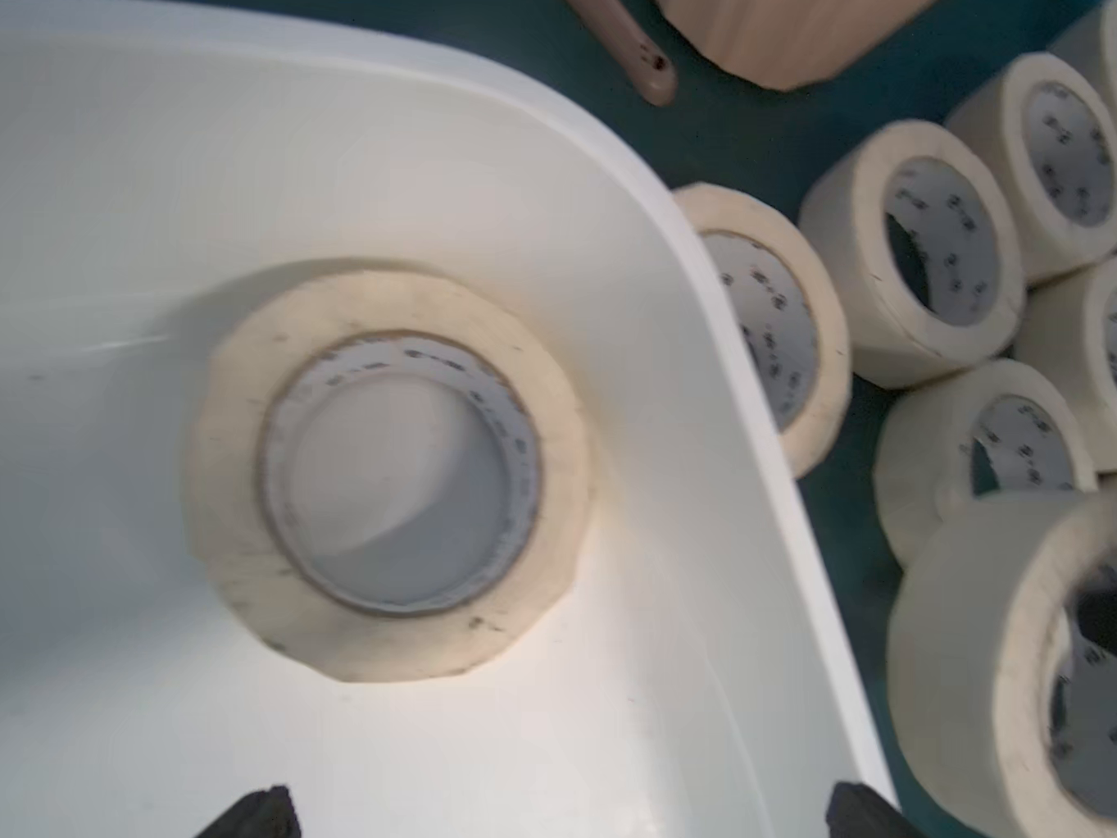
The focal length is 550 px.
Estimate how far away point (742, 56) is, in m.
0.251
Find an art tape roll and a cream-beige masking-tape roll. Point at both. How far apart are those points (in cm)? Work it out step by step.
Art tape roll: at (904, 219), depth ≈ 29.6 cm
Cream-beige masking-tape roll: at (1035, 120), depth ≈ 31.2 cm
Difference in the image plane ≈ 10.3 cm
Depth difference = 31.2 - 29.6 = 1.6 cm
Total distance = √(difference in the image plane² + depth difference²) = √(10.3² + 1.6²) = 10.4 cm
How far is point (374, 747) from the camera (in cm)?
18.2
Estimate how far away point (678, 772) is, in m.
0.218
